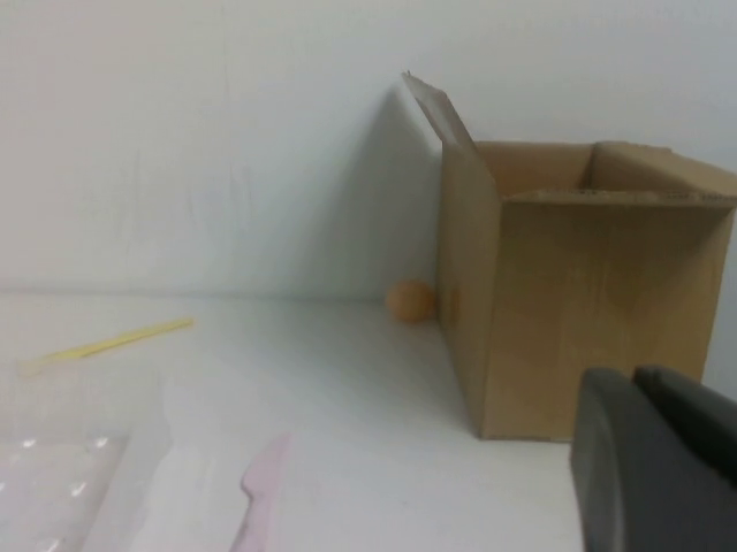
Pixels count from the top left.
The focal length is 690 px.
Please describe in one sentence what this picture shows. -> The picture shows an open cardboard box on a white surface against a pale wall, with a round orange object beside it, a thin yellow object and a pink item to the left, and part of a dark gripper at the lower right.
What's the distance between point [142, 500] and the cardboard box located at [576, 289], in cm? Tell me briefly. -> Around 30.8 cm.
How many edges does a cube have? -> Twelve edges
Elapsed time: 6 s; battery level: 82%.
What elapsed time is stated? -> 6 s
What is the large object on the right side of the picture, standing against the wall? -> An open cardboard box
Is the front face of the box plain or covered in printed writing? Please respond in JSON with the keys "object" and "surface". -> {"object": "box", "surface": "plain"}
